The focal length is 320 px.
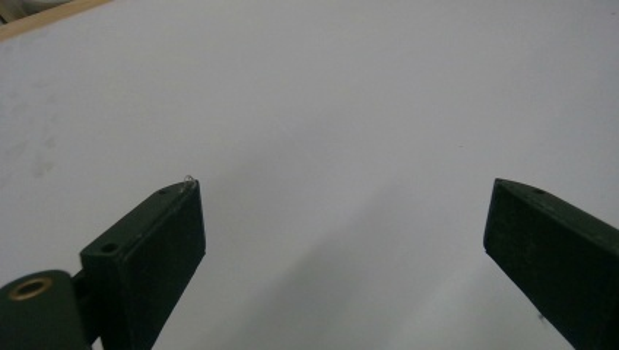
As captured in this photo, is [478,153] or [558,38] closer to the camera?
[478,153]

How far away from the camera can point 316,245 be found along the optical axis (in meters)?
0.154

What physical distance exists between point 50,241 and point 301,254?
0.132 metres

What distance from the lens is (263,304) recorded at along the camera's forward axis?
0.140 metres

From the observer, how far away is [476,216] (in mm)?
158

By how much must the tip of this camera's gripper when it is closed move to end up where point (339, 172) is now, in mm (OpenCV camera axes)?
(7, -9, 64)

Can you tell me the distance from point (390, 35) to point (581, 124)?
142mm

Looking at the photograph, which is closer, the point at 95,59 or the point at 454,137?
the point at 454,137

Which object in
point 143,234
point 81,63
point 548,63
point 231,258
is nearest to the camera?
point 143,234

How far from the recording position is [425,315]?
0.133m

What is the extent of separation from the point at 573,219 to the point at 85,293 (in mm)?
103

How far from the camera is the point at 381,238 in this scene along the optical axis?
154mm

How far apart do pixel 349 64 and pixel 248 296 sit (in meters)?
0.173

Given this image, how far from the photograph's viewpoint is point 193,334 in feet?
0.441

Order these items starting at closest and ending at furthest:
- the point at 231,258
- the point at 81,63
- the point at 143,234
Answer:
the point at 143,234, the point at 231,258, the point at 81,63

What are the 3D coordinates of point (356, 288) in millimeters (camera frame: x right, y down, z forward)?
(21, 51, 141)

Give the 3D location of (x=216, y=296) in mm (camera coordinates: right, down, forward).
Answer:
(-42, 55, 143)

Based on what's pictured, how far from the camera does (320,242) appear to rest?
155mm

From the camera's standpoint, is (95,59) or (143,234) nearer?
(143,234)

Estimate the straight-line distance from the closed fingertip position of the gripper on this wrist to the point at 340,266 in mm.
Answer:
49

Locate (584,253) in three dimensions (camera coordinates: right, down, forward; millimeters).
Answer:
(57, 16, 66)

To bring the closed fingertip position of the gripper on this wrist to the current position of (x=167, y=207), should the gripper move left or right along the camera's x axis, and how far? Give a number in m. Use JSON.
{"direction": "left", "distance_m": 0.044}

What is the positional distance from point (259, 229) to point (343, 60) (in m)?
0.145

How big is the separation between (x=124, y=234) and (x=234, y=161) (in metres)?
0.125

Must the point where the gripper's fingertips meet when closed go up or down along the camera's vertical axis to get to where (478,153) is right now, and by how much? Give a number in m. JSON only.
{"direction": "up", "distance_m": 0.020}

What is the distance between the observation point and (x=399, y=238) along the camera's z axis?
0.154m

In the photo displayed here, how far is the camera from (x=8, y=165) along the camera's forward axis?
0.195 meters
